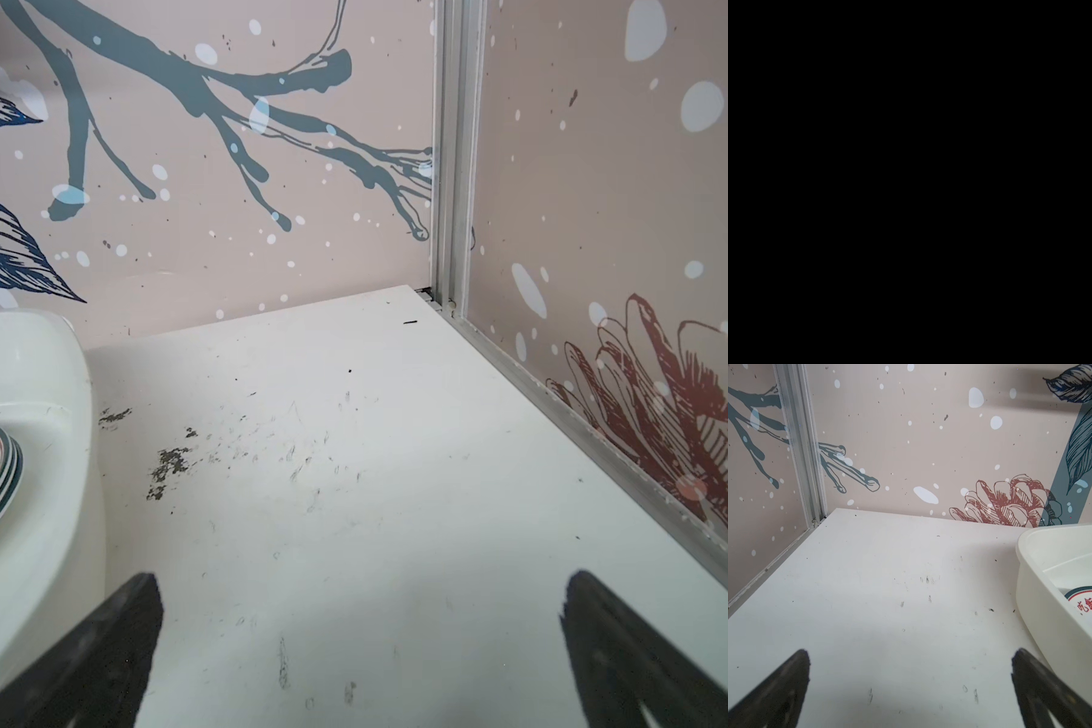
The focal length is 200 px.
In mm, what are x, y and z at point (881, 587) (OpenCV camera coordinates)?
(-42, 56, 300)

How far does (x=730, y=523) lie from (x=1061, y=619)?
16.94 inches

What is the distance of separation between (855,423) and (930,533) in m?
0.269

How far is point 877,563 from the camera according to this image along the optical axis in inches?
13.61

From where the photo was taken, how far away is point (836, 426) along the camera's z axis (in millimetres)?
434

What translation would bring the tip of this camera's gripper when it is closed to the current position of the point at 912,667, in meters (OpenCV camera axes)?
(0.003, 0.067, 0.116)

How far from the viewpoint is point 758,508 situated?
0.357 meters

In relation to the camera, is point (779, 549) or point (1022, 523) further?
point (1022, 523)

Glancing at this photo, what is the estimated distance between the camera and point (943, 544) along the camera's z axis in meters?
0.407

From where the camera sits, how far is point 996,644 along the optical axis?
23.7cm

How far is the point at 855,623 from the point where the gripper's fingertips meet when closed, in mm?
170

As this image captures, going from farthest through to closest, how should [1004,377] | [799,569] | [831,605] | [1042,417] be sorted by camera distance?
[1042,417]
[1004,377]
[799,569]
[831,605]

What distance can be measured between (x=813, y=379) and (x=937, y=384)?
0.804ft

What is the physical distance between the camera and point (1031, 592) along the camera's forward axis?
0.716 feet

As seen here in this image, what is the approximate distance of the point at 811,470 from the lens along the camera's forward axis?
46.1cm

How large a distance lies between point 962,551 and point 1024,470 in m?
0.234

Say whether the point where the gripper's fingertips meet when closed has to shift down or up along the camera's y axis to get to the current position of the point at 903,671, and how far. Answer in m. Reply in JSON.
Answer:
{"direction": "down", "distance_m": 0.068}

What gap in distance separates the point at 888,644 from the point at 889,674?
29 mm

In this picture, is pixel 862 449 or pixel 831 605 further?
pixel 862 449

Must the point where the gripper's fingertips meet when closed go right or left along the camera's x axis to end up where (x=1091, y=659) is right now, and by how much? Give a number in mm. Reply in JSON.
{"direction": "right", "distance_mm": 133}

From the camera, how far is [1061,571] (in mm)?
315

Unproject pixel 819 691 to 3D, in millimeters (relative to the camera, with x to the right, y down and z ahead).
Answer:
(-82, 124, 189)

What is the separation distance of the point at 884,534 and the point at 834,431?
0.238 meters

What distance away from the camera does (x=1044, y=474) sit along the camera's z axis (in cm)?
44.8

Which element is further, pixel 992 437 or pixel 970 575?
pixel 992 437

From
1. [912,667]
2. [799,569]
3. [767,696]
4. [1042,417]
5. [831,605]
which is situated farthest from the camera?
[1042,417]

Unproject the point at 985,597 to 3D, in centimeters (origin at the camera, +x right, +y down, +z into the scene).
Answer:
(10.7, 6.8, 29.5)
